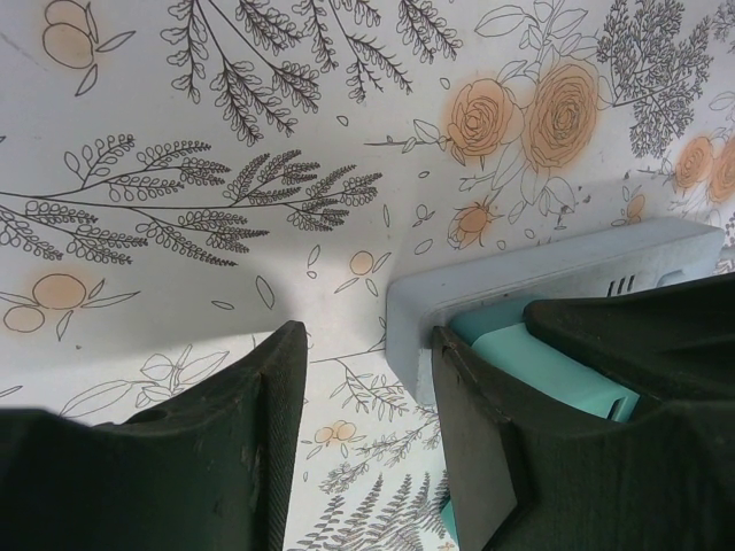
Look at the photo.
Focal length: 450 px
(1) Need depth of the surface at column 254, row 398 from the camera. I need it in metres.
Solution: 0.087m
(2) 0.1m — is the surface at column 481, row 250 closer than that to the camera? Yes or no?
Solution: no
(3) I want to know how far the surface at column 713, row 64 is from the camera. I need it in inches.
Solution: 8.1in
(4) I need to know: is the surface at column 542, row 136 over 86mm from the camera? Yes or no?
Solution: yes
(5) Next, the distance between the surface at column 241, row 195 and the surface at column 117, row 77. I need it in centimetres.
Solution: 4.1cm
